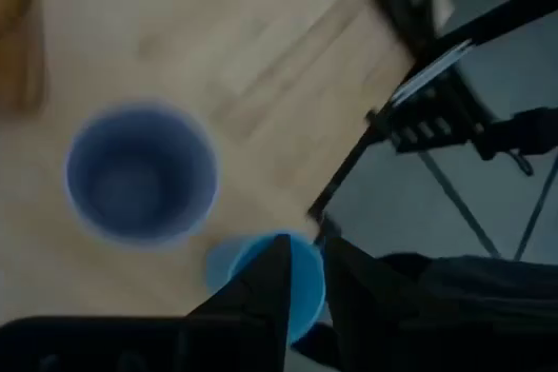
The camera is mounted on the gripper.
Query: Would the gripper still be short of the blue cup seen at x=141, y=167 after advancing 140 millimetres in the direction it points? (yes/no)
Result: yes
Query: For alignment with the blue cup seen at x=141, y=167, is a rightward move of the end effector required? (yes/no)
Result: no
